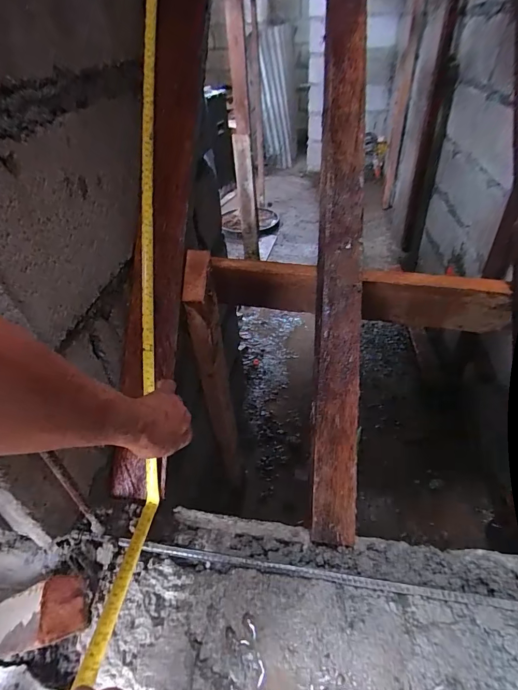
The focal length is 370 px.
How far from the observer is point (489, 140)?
4.981ft

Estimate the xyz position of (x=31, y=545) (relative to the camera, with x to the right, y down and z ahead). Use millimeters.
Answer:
(-305, 270, 500)

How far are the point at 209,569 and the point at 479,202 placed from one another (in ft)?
5.632

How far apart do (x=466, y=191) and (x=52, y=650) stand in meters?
2.137

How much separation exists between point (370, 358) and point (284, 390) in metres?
0.495

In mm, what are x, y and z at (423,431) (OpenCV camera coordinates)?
(627, 330, 1389)

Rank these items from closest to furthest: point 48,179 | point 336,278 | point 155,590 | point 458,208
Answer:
point 48,179
point 155,590
point 336,278
point 458,208

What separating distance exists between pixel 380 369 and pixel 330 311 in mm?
1345

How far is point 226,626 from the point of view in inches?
16.13

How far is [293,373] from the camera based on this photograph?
5.598 feet

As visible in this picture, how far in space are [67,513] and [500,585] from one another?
1.740 feet

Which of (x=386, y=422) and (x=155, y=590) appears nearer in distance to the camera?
(x=155, y=590)

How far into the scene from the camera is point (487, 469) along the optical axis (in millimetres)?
1210

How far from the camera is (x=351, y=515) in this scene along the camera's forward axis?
476 millimetres

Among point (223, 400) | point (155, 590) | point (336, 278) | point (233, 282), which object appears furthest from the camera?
point (223, 400)

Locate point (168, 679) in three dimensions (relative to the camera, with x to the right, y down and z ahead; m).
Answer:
(-0.091, 0.337, 0.372)

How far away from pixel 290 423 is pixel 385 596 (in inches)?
41.83

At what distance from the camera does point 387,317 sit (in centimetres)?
59.9

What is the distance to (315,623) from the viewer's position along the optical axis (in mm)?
407

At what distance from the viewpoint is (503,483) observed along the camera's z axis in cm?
116.4

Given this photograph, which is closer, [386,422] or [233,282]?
[233,282]

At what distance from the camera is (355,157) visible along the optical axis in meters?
0.560

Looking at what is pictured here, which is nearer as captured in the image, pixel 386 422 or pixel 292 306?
pixel 292 306
